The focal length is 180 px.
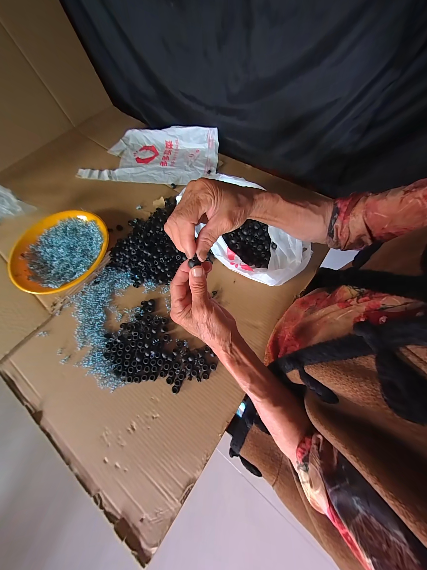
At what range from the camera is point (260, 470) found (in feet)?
1.071

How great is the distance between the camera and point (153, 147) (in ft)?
2.142

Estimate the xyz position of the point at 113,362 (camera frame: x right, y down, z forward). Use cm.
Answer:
(-21.1, 16.5, 38.3)

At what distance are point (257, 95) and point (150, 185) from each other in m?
0.382

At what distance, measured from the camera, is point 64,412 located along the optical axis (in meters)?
0.356

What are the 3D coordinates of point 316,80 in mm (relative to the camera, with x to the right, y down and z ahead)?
(222, -442, 392)

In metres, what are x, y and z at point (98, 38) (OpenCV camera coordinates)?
(-0.385, -0.822, 0.606)

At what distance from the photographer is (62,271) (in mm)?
455

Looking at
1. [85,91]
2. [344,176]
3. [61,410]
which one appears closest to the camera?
[61,410]

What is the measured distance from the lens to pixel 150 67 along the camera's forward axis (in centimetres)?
58.8

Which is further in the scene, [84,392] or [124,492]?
[84,392]

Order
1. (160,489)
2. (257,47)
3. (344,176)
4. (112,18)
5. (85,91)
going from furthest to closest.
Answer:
(85,91) > (112,18) > (344,176) > (257,47) > (160,489)

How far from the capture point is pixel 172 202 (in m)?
0.548

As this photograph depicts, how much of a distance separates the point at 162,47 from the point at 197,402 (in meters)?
0.938

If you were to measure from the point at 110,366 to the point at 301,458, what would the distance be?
36.3 cm

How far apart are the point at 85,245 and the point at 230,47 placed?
1.952 feet

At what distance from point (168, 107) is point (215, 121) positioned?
0.691ft

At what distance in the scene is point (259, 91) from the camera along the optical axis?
0.460 metres

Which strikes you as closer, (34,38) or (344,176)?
(344,176)

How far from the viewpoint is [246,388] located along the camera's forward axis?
242 millimetres

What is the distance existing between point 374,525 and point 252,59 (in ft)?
2.479

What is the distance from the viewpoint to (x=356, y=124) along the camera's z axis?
0.390 m
